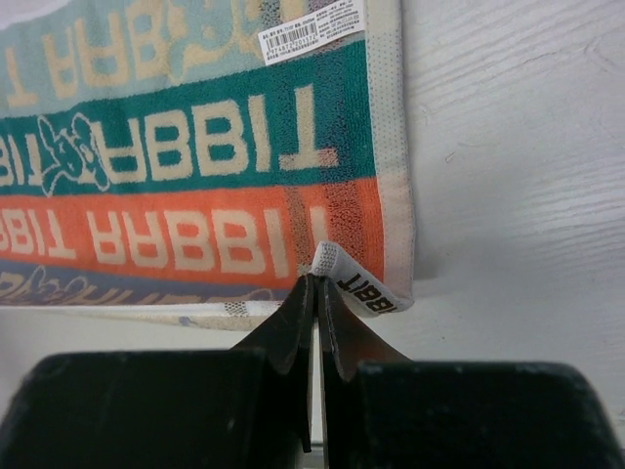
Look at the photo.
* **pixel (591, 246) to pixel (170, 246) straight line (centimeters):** 23.4
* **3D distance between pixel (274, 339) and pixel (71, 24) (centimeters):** 26.8
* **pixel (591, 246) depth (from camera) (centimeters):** 15.3
